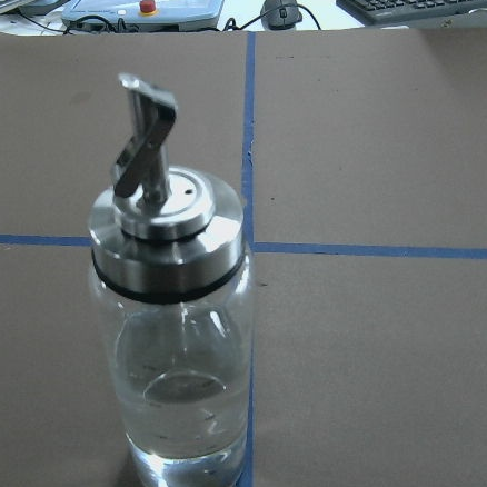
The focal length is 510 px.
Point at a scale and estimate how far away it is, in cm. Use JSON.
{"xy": [175, 2], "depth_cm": 96.5}
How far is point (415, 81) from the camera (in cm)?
55.3
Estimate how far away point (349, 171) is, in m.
0.45
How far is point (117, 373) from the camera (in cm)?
19.4
